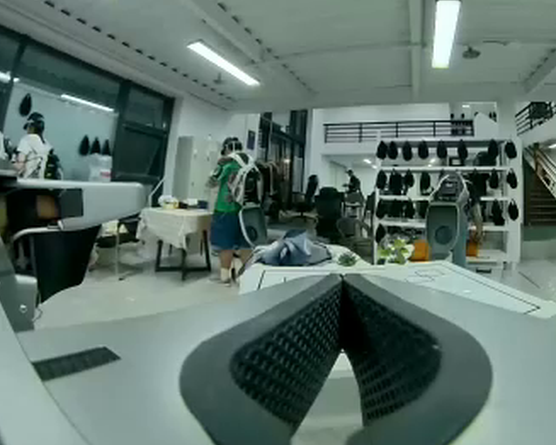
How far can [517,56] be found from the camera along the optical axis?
1877 millimetres

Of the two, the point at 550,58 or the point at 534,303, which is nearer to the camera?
the point at 534,303

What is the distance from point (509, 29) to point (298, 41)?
2.548 meters

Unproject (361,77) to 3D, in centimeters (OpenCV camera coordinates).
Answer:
(122.1, -221.1, 335.8)

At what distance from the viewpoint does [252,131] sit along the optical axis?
5139 millimetres

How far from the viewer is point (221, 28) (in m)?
2.259

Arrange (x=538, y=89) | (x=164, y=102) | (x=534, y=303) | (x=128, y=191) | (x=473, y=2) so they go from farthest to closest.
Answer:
(x=164, y=102) → (x=538, y=89) → (x=473, y=2) → (x=534, y=303) → (x=128, y=191)

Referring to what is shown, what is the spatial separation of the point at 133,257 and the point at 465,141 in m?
4.843

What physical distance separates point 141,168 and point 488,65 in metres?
5.666

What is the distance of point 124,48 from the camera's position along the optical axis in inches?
119.14

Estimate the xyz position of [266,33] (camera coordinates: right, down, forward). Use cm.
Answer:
(-25.0, -217.0, 251.7)

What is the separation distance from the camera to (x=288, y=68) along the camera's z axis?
3417 millimetres

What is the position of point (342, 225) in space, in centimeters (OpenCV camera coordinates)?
(91.1, 5.8, 366.3)

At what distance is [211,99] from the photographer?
461.7 cm

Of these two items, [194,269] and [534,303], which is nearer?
[534,303]

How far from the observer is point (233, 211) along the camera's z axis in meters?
2.512

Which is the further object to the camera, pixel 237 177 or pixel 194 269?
pixel 194 269

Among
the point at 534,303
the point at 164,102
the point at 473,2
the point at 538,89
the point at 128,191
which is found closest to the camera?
the point at 128,191

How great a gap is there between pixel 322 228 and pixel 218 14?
318.7cm

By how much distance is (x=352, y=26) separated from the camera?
2.134 metres

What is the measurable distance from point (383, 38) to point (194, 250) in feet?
12.443

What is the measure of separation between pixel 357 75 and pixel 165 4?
2800 millimetres

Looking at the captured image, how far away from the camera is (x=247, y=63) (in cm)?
325.8
